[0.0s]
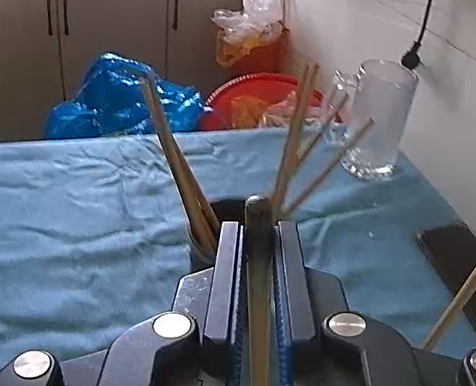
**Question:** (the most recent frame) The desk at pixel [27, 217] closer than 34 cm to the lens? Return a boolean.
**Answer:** false

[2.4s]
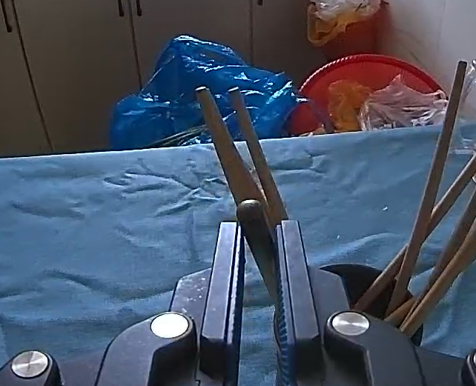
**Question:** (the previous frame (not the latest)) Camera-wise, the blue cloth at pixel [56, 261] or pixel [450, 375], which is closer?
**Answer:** pixel [450, 375]

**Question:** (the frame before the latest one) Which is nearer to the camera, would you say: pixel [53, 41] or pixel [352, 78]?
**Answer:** pixel [352, 78]

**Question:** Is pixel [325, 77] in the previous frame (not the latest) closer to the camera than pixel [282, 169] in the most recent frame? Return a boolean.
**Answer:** false

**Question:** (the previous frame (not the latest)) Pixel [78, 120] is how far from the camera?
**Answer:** about 87.2 cm

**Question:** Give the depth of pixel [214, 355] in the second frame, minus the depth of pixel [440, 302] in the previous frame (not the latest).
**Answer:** -37.5 cm

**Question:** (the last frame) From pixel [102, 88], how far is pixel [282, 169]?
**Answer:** about 108.4 cm

